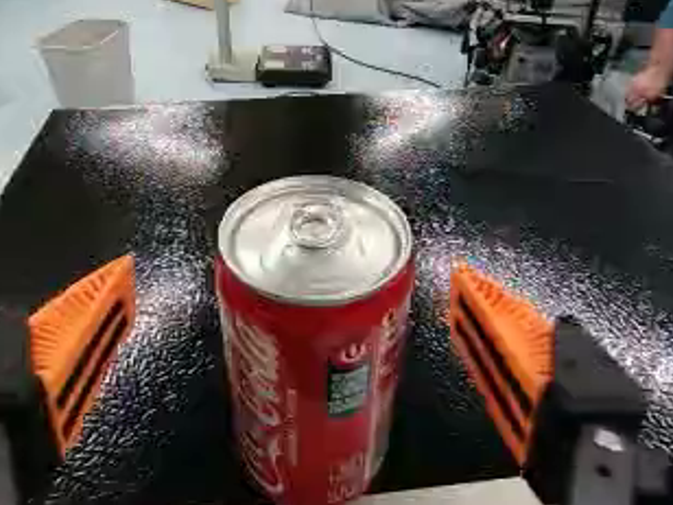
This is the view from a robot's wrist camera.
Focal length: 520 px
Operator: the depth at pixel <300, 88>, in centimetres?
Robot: 231.9
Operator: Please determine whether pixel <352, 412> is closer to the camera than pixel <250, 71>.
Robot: yes
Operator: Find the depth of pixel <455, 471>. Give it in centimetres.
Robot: 22.7
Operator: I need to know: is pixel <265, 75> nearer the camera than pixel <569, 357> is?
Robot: no
